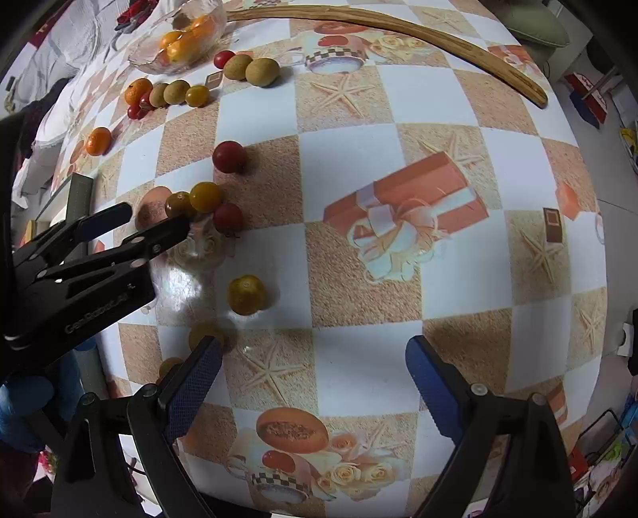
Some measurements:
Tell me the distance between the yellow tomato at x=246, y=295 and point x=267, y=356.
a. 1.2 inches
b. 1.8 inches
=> b
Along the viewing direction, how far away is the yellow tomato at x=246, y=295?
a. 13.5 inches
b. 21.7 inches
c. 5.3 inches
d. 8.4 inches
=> c
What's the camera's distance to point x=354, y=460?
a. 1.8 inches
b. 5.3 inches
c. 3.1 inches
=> b
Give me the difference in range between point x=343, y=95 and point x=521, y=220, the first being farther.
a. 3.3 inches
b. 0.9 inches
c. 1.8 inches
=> b
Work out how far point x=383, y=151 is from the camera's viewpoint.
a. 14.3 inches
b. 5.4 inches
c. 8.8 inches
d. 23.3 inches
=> b
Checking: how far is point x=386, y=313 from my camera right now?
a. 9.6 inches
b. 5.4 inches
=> b
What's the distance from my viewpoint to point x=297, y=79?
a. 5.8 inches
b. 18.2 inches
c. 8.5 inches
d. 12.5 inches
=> a
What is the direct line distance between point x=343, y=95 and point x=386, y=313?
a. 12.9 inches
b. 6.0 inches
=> b
